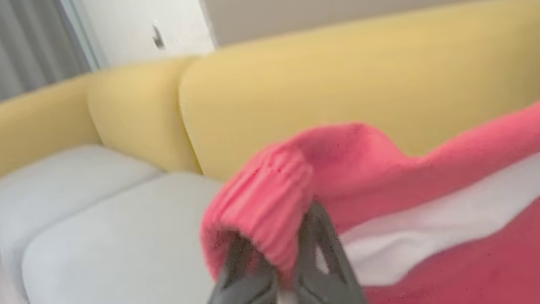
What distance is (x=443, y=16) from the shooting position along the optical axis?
0.783m

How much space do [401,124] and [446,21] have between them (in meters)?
0.175

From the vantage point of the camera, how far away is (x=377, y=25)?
89.7 cm

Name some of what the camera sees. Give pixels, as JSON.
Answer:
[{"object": "garment", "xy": [536, 287]}]

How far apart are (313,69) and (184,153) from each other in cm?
79.7

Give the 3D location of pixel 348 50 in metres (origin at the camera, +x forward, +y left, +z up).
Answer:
(0.888, -0.146, 0.189)

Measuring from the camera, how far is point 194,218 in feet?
3.646

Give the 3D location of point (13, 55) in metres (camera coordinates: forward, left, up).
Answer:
(3.213, 1.708, 0.640)

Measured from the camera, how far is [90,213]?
1.356 metres

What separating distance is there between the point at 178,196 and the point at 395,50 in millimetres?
758

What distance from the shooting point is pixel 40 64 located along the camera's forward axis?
3307mm

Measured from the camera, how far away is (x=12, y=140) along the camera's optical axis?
96.09 inches

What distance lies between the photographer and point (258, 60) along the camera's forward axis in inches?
45.52

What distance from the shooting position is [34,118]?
247.1cm
